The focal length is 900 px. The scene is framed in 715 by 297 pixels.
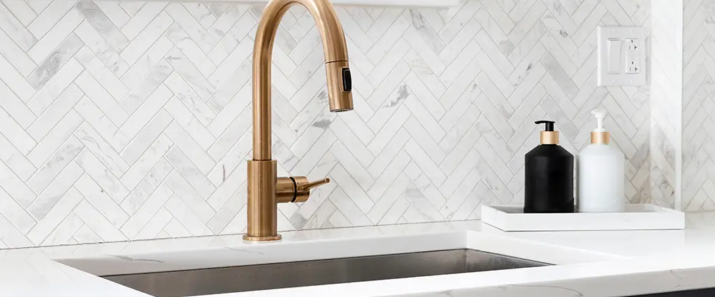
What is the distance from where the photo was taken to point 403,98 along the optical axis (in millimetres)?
1599

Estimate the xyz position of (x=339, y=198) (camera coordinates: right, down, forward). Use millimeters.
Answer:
(-31, 86, 1558)

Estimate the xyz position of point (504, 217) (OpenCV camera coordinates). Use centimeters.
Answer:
(24, 11, 150)

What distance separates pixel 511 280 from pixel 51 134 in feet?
2.43

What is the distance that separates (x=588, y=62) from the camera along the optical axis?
1.73 metres

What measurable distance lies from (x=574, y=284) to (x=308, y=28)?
2.23ft

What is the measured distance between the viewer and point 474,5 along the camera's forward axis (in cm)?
164

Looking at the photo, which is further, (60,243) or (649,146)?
(649,146)

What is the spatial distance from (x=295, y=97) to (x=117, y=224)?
36 centimetres

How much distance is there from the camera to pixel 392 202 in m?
1.60

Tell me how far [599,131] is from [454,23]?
32 centimetres

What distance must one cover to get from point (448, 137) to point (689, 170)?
1.66ft

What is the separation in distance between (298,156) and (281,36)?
0.20 metres

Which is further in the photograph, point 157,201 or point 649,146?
point 649,146

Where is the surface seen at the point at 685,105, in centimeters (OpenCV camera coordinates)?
(63, -8, 174)

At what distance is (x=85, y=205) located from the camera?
1397 mm

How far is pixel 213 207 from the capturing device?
148 cm

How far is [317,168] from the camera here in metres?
1.54

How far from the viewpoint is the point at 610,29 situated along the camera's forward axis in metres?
1.74

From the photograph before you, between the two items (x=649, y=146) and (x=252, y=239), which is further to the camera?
(x=649, y=146)

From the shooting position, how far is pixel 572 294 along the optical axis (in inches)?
41.5
